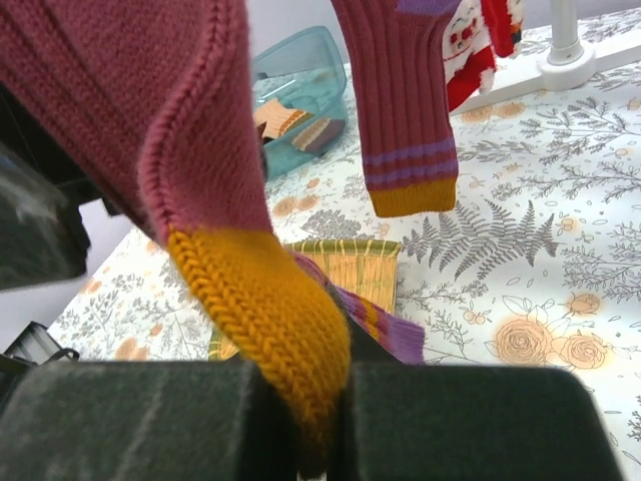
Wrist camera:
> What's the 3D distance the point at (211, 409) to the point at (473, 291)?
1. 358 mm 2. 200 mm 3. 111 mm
1
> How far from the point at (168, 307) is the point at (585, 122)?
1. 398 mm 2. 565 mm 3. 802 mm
2
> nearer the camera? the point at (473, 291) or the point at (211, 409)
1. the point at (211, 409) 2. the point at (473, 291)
1
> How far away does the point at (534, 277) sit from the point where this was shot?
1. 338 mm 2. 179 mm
1
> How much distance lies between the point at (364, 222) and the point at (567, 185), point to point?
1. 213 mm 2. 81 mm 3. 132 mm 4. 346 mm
1
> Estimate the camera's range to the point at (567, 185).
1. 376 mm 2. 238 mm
1
